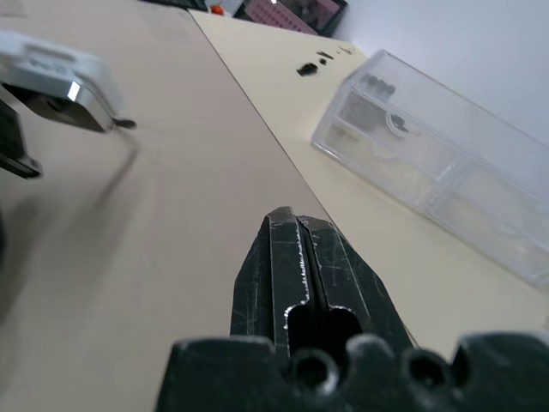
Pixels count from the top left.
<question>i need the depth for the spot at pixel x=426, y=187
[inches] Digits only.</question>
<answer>14.0</answer>
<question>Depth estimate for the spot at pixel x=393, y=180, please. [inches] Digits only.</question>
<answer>14.4</answer>
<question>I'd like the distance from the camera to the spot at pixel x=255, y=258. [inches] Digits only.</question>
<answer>2.8</answer>
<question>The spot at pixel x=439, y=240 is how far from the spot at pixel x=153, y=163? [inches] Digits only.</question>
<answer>11.6</answer>
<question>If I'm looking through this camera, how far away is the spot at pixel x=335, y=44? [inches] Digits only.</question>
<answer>27.4</answer>
